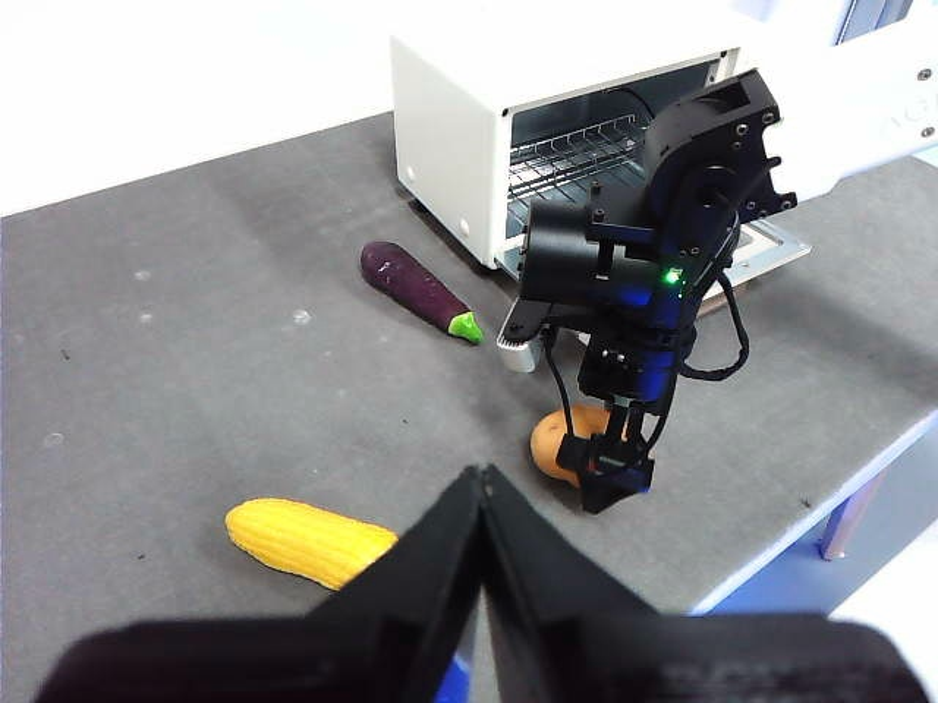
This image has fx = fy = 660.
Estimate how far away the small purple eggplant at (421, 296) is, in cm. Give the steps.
Real size ≈ 3.9 cm
Opposite edges: (412, 310), (434, 277)
Apparent size = √((434 - 412)² + (310 - 277)²) = 40 px
Distance from the camera = focal length × real size / apparent size = 660 × 3.9 / 40 = 64.3 cm
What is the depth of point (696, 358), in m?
0.626
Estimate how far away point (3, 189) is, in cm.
74.9
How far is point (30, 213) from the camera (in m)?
0.773
